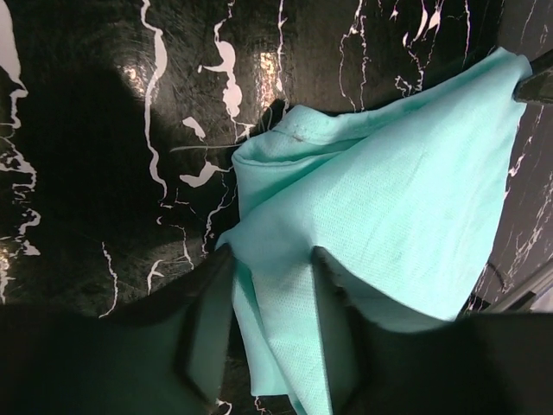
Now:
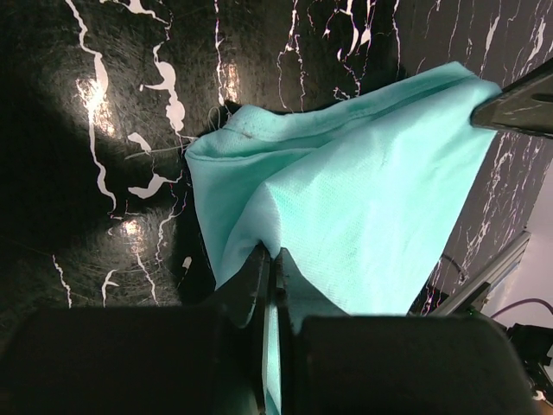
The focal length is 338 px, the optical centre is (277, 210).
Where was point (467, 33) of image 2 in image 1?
[543, 18]
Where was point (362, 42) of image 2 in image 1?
[430, 27]
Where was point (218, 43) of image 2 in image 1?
[281, 23]
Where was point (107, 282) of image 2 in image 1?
[153, 272]
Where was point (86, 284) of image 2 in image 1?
[133, 273]
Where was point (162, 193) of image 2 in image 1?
[213, 182]
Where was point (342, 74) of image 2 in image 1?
[406, 61]
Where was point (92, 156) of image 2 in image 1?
[145, 141]
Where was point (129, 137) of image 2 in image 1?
[184, 121]
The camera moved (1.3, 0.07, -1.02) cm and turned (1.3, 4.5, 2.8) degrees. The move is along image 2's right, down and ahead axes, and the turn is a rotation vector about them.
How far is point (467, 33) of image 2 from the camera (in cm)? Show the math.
In image 1: (543, 18)
Lens distortion: small
With the camera's turn undone = (543, 18) rotated by (-1.3, -4.5, -2.8) degrees = (491, 27)
Shift in x = 491 - 467 = 24 px
Pixels from centre = 491 - 277 = 214 px
Depth = (focal length * move right - pixels from centre * move ahead) / shift = (338 * 1.3 - 214 * (-1.02)) / 24 = (439.4 - (-218.28)) / 24 = 657.68 / 24 = 27.4 cm
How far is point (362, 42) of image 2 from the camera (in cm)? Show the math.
In image 1: (430, 27)
Lens distortion: small
With the camera's turn undone = (430, 27) rotated by (-1.3, -4.5, -2.8) degrees = (389, 36)
Shift in x = 389 - 362 = 27 px
Pixels from centre = 389 - 277 = 112 px
Depth = (focal length * move right - pixels from centre * move ahead) / shift = (338 * 1.3 - 112 * (-1.02)) / 27 = (439.4 - (-114.24)) / 27 = 553.64 / 27 = 20.5 cm
